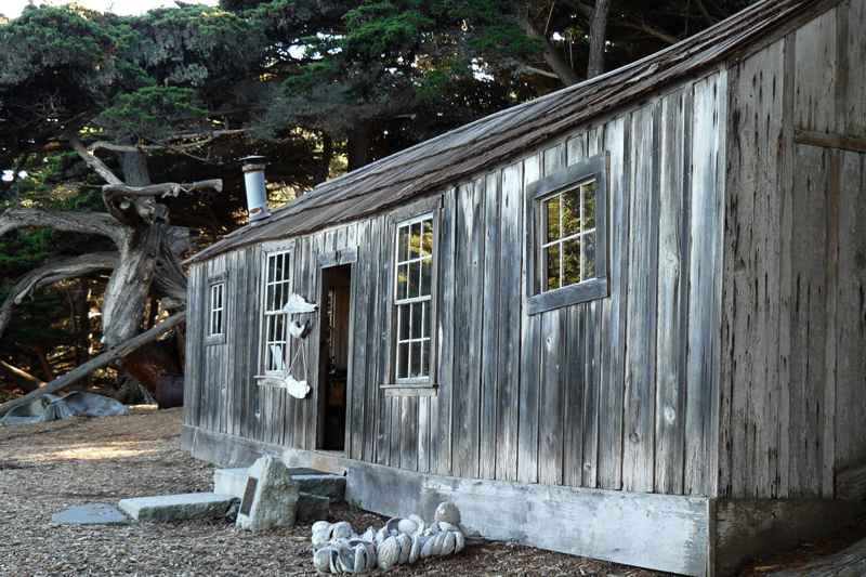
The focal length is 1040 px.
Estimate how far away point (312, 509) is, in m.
9.680
